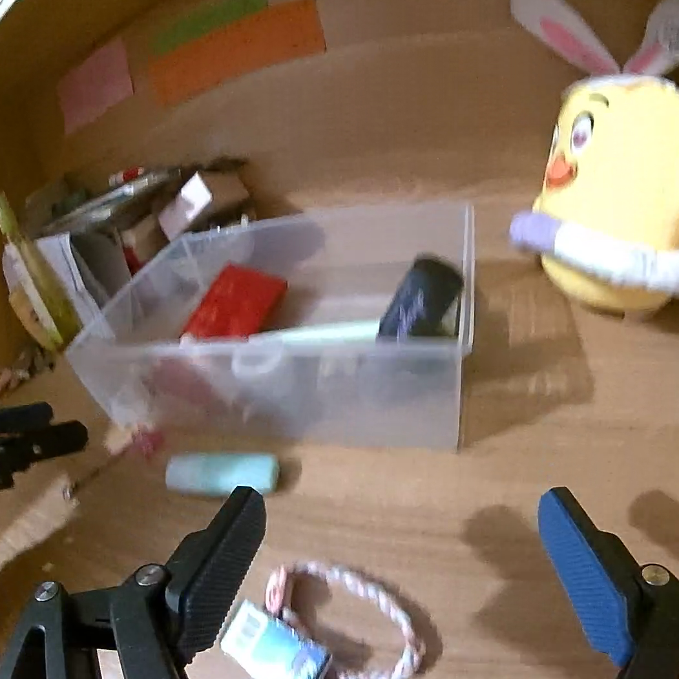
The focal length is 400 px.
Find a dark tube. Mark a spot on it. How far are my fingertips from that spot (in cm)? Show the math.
Where the fingertips would meet: pixel (402, 499), depth: about 12.9 cm
Dark tube: pixel (418, 297), depth: about 17.4 cm
Forward = object depth - fingertip depth = 17.4 - 12.9 = 4.5 cm
Right of the fingertips: about 0.8 cm
Down from the fingertips: about -7.7 cm
Distance = sqrt(forward^2 + right^2 + down^2) = sqrt(4.5^2 + 0.8^2 + (-7.7)^2) = 9.0 cm
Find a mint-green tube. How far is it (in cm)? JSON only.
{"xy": [223, 473], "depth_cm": 20.1}
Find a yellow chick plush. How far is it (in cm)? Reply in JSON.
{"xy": [625, 187], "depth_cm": 18.4}
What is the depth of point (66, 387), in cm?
31.2
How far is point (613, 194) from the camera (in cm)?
19.0
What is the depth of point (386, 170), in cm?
34.8
